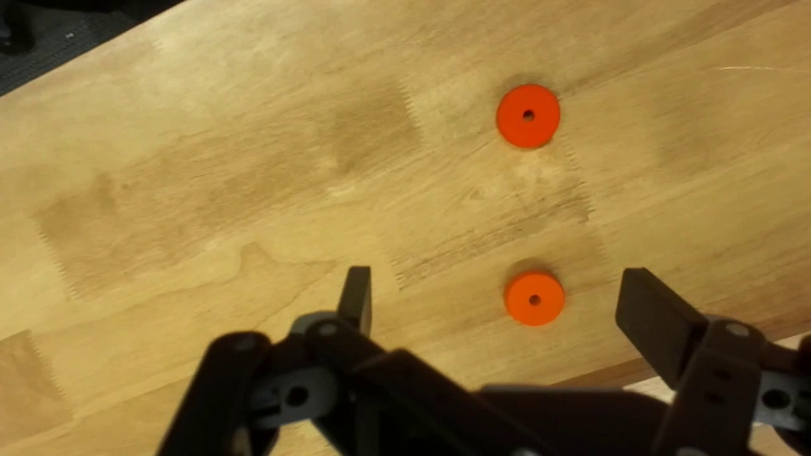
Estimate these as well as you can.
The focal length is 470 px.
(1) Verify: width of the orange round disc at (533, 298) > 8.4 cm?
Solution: no
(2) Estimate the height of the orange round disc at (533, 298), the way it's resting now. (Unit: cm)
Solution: It's 1.5 cm tall.
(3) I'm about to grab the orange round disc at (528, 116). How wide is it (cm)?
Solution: My estimate is 3.6 cm.
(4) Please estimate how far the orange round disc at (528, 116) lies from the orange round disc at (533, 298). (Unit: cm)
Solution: Roughly 11.4 cm.
